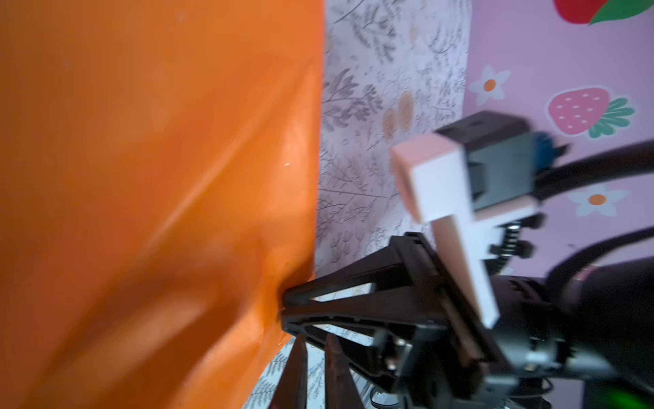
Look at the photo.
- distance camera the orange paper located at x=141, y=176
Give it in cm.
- 5.6cm or so.
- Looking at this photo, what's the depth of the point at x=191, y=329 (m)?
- That's 0.092m.
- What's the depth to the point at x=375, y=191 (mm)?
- Looks like 225mm.
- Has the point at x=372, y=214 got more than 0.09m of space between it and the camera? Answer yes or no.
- Yes.
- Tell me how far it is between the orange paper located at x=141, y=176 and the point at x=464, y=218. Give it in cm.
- They're about 10.9cm apart.
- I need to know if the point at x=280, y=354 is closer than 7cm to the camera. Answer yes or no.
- No.
